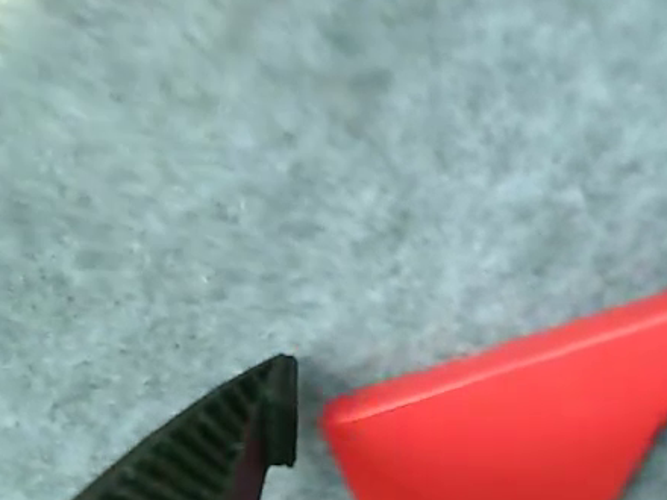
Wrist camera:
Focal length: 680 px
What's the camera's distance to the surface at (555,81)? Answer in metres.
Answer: 0.10
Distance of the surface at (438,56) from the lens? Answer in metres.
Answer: 0.10
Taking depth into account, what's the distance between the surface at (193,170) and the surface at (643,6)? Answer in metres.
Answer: 0.07
